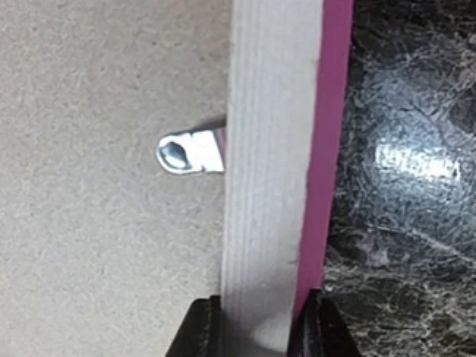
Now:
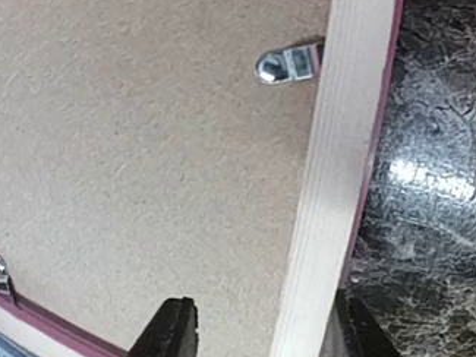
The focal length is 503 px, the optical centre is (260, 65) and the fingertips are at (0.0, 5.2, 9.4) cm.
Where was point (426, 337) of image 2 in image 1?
[408, 341]
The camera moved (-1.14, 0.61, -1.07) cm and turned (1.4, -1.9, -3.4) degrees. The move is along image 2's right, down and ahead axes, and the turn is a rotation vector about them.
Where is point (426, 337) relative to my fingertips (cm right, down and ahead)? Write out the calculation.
Match in image 1: (408, 341)
Lens distortion: large, but it has little effect on this depth
Without the rotation = (408, 341) rotated by (-1.4, 1.9, 3.4) degrees = (411, 369)
Parallax in y = 369 - 337 = 32 px
Pixels from centre = 369 - 65 = 304 px
Depth = (focal length · move down - pixels from centre · move ahead) / parallax = (503 · 0.61 - 304 · (-1.07)) / 32 = (306.83 - (-325.28)) / 32 = 632.11 / 32 = 19.8 cm
Right of the camera ≈ 7.6 cm
Down from the camera ≈ 12.4 cm
Offset = (right, down, depth) - fingertips = (7.6, 12.4, 19.8) - (0.0, 5.2, 9.4) = (7.6, 7.2, 10.4) cm
If I closed now, would that point be between the fingertips? no
